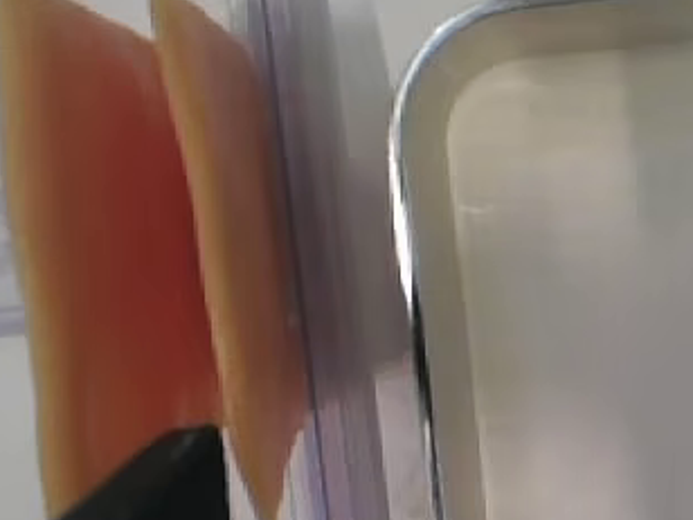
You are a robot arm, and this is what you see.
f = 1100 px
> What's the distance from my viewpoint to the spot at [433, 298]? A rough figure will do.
About 25 centimeters.
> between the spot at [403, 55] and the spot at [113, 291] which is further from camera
It's the spot at [403, 55].
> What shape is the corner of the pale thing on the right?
Smoothly rounded
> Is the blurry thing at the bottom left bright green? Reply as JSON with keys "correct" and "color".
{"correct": false, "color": "black"}
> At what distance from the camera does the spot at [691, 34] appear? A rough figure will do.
Roughly 24 centimeters from the viewpoint.
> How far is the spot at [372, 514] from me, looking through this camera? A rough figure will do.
26 centimeters, roughly.
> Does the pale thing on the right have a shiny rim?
Yes, it has a shiny, metallic-looking rim.
